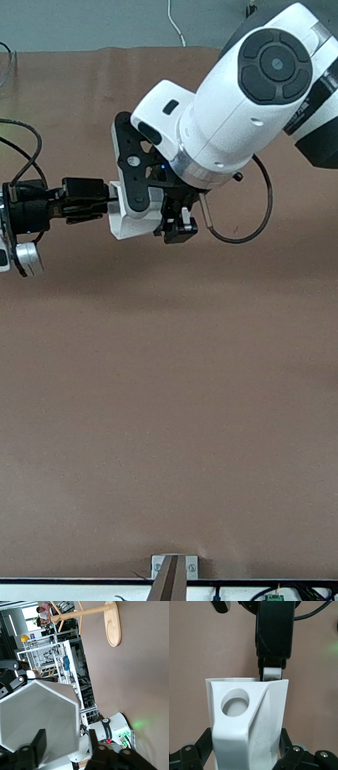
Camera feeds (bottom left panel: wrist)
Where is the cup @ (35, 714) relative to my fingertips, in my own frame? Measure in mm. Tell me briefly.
39 millimetres to the left, 24 millimetres up and 9 millimetres forward, relative to the hand.
